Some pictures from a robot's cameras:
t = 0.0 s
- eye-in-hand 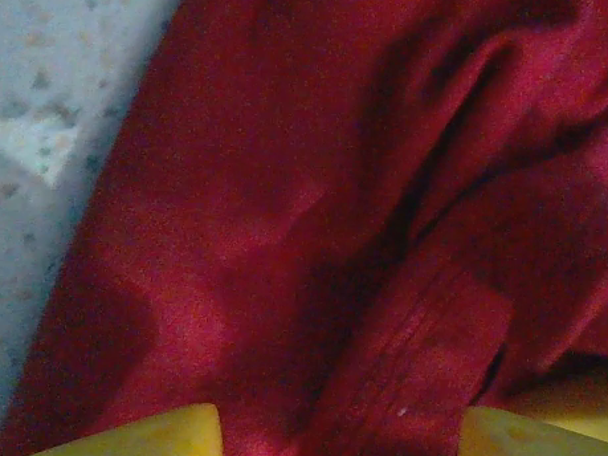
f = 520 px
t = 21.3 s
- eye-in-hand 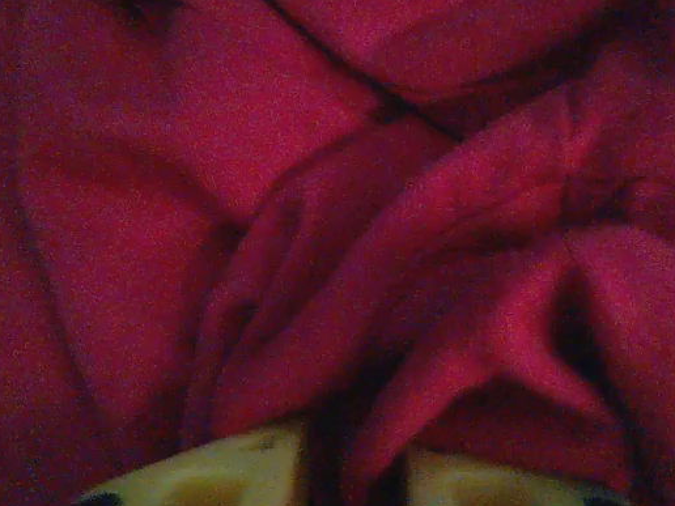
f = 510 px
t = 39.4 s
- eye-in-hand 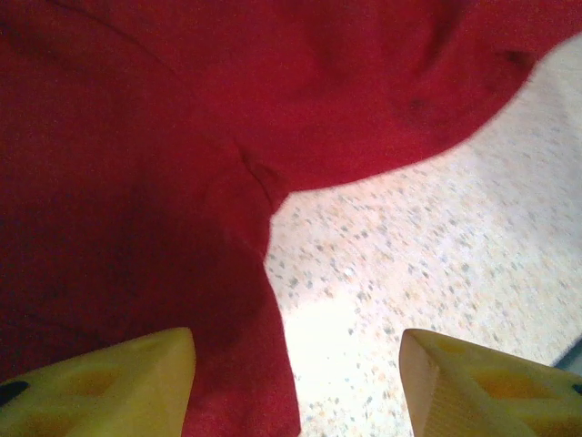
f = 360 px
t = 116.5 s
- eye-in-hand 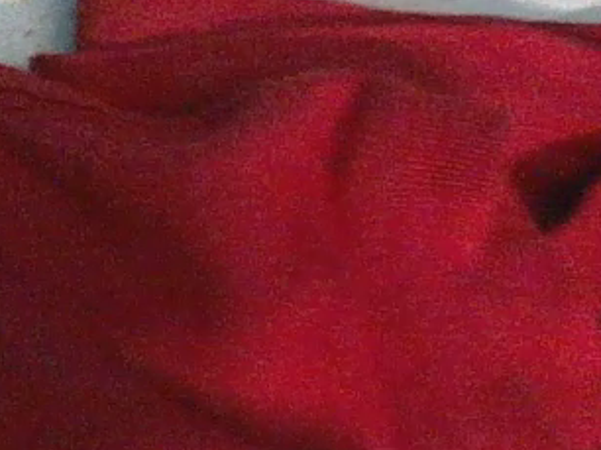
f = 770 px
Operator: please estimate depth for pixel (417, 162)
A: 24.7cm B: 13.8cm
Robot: B
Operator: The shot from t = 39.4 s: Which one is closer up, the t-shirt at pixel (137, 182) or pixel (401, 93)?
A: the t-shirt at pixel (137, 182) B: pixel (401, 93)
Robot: A
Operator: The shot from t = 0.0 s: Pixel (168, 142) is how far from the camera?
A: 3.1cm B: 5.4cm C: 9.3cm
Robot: C
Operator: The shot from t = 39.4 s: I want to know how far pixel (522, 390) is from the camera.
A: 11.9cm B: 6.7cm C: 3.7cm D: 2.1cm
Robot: B
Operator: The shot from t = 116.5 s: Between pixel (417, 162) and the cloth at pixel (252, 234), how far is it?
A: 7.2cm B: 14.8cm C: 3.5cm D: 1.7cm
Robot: C
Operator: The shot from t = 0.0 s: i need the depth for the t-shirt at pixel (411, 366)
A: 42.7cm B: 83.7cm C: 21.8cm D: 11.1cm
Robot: D
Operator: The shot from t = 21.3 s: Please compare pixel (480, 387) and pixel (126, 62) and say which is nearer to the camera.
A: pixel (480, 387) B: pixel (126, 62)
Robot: A
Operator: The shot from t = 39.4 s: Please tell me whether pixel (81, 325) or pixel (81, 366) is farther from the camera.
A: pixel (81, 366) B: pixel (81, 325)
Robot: B
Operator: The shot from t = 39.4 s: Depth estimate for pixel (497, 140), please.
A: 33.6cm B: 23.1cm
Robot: B
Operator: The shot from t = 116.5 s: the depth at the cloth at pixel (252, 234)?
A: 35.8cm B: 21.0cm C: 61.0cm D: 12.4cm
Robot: D
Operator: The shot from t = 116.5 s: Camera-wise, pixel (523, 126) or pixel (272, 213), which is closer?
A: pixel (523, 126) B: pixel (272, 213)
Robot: B
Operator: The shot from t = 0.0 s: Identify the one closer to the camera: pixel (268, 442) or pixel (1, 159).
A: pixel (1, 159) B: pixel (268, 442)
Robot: A
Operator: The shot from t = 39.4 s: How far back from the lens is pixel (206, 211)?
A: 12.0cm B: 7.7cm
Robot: A
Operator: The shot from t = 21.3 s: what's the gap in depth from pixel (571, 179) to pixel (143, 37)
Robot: 2.1cm
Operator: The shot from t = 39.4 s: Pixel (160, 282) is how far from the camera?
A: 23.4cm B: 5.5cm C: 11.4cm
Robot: C
